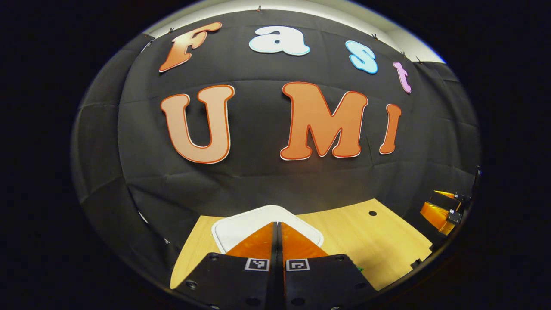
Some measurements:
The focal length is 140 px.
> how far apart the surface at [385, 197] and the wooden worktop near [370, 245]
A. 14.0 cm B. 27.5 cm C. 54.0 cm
C
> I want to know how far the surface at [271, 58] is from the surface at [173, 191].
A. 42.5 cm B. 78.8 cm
B
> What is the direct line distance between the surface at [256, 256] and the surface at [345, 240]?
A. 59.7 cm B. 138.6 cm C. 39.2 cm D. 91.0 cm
A
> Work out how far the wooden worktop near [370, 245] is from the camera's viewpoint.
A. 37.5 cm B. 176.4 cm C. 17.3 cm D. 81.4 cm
A
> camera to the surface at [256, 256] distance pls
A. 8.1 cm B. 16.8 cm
A
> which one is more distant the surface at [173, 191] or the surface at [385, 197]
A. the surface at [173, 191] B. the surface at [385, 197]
B
